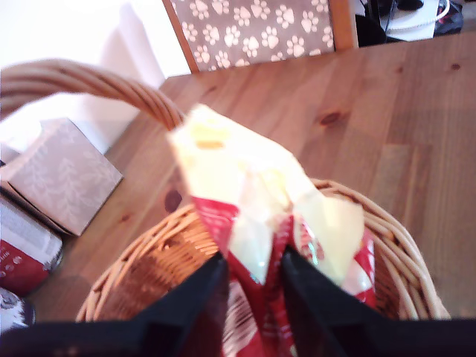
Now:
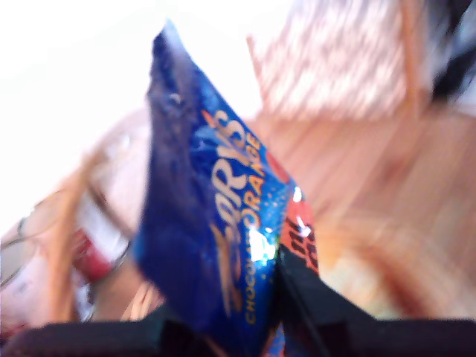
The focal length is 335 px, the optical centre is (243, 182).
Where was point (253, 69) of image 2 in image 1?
[173, 28]
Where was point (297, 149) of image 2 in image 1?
[234, 110]
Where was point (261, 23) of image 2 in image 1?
out of view
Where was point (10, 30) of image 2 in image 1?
out of view
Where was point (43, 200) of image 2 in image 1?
out of view
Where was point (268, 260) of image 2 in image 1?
moved
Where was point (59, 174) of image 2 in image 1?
out of view
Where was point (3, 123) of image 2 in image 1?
out of view
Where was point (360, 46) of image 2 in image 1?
out of view
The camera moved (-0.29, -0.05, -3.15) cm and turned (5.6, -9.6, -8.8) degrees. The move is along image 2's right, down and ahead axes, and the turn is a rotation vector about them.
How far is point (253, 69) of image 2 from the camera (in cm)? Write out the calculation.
Match in image 1: (173, 28)
Lens distortion: small
Without the rotation = (173, 28) rotated by (-5.6, 9.6, 8.8) degrees = (252, 64)
Disparity in y = 64 - 69 = -5 px, too small to triangulate
Estimated depth ≈ 68.8 cm
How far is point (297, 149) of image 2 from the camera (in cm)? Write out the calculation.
Match in image 1: (234, 110)
Lens distortion: small
Without the rotation = (234, 110) rotated by (-5.6, 9.6, 8.8) degrees = (299, 147)
Disparity in x = 299 - 297 = 2 px, too small to triangulate
Estimated depth ≈ 57.2 cm
